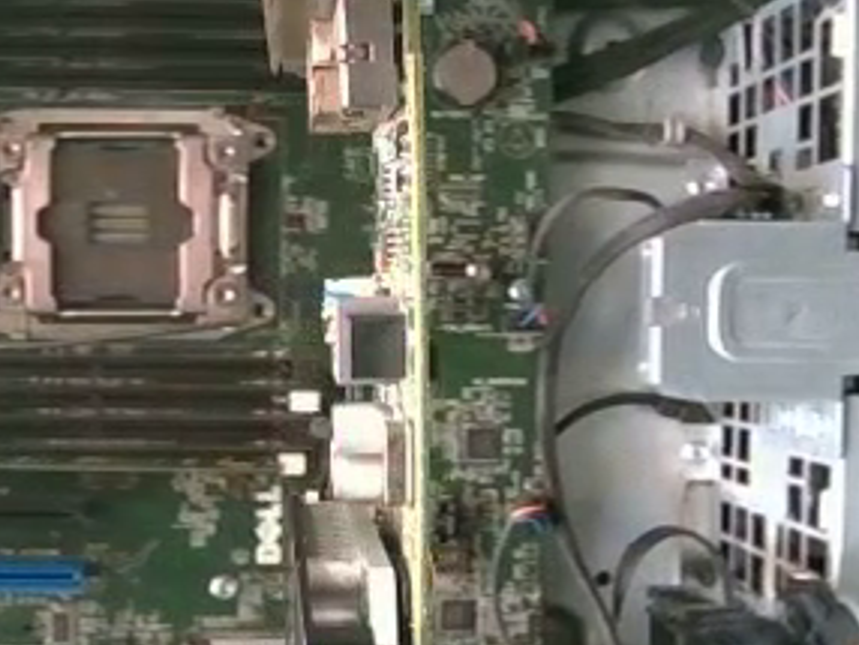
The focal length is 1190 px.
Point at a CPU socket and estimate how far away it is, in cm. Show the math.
Pixel: (115, 208)
Opposite edges: (117, 109), (117, 334)
Span in the image = 334 - 109 = 225 px
Real span ≈ 7.4 cm
Distance from the camera = focal length * real span / span in the image = 1190 * 7.4 / 225 = 39.1 cm
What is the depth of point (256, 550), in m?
0.396
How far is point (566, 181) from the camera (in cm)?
40.5
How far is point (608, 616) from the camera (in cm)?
37.7
